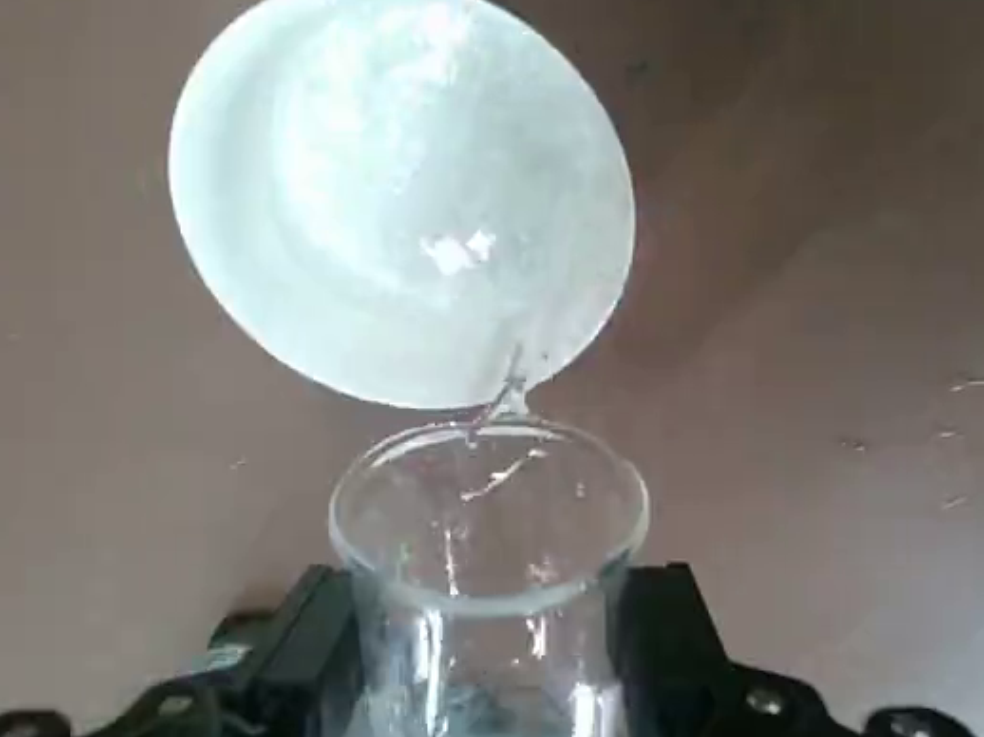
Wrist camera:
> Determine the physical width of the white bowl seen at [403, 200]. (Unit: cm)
11.5 centimeters
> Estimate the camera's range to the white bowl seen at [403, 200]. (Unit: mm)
216 millimeters
